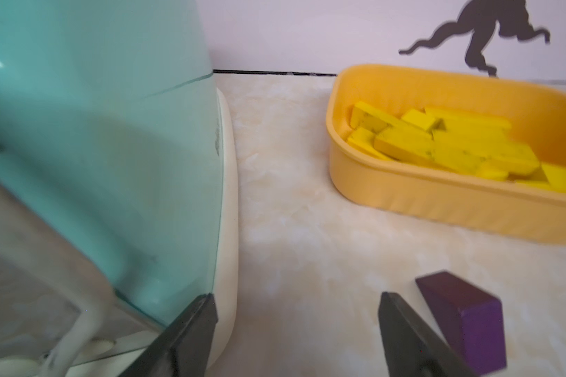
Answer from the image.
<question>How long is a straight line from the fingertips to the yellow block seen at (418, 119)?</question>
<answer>The distance separating the yellow block seen at (418, 119) from the fingertips is 24.2 cm.</answer>
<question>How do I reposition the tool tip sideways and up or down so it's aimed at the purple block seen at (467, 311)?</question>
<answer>For a straight-on approach to the purple block seen at (467, 311), shift the end effector 10.0 cm right and 3.9 cm down.</answer>
